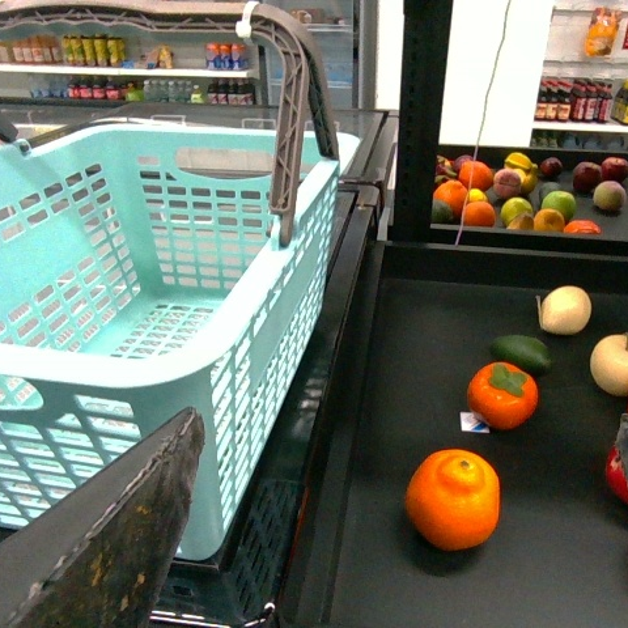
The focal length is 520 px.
Question: If the teal basket at (143, 301) were pushed to the right in the image, would it end up nearer the photo's centre?
Answer: Yes

Question: Say the orange at (454, 497) is blown rightward. Does it drift toward the middle or the edge of the image?
Answer: The edge

